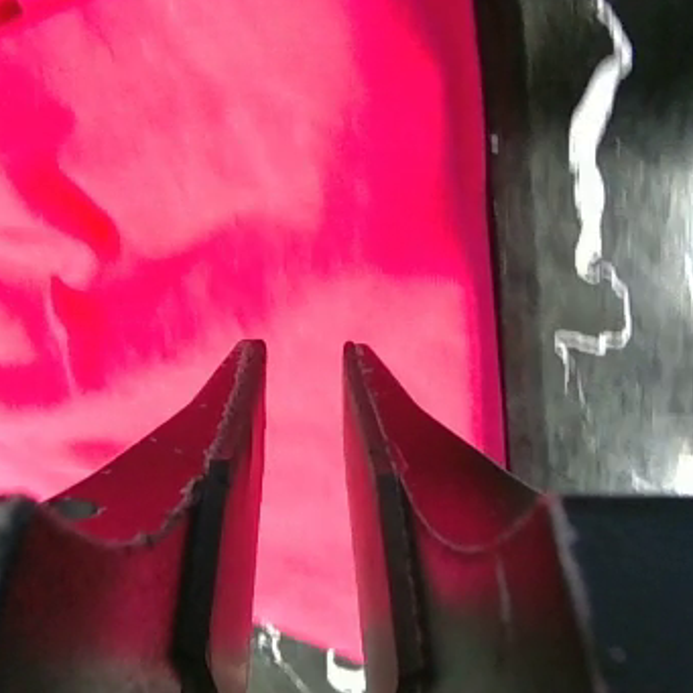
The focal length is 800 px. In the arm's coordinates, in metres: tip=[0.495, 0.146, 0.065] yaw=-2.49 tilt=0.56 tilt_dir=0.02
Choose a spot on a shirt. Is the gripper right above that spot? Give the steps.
Shirt: at (224, 100)
Going straight down, the gripper lands at: (380, 256)
Gap right in the image ≈ -0.036 m
Gap up in the image ≈ 0.032 m
Image right, in the arm's axes = (cos(yaw), sin(yaw)) = (cos(-2.49), sin(-2.49)) = (-0.795, -0.606)
Image up, in the arm's axes = (-sin(yaw), cos(yaw)) = (0.606, -0.795)
Move = gap right × image right + gap up × image up = -0.036 × (-0.795, -0.606) + 0.032 × (0.606, -0.795) = (0.048, -0.004) m
Goal = tip + move = (0.495, 0.146) + (0.048, -0.004) = (0.543, 0.142) m
Length of the move = √(0.048² + (-0.004)²) = 0.048 m
Lined up (within 0.02 m)? 0.048 ≥ 0.02, so no
